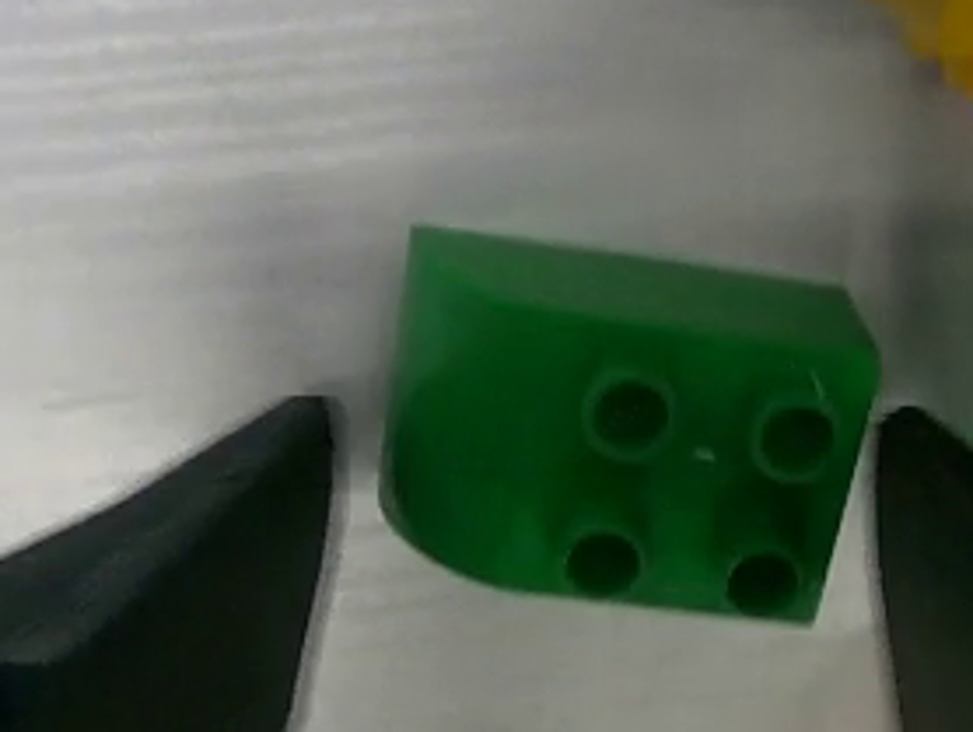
What's the grasp width for the green brick at (614, 429)?
A: 5cm B: 8cm
Answer: A
What's the z-distance of the green brick at (614, 429) from the camera?
A: 13cm B: 3cm C: 26cm D: 7cm
Answer: A
